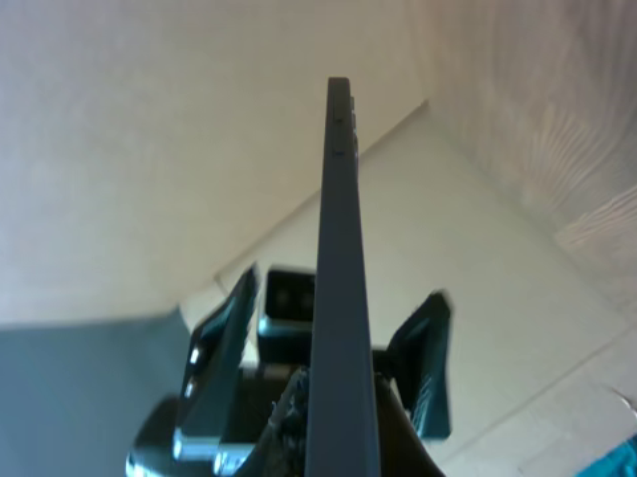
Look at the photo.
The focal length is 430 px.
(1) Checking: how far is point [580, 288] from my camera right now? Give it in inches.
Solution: Approx. 32.1 inches
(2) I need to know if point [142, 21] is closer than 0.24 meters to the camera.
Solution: No
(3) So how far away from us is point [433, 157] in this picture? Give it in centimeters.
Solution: Approx. 95.0 centimeters
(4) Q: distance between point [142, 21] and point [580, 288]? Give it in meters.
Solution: Approx. 0.850 meters
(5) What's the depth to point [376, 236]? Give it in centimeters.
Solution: Approx. 95.6 centimeters
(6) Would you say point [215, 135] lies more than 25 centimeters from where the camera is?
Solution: Yes
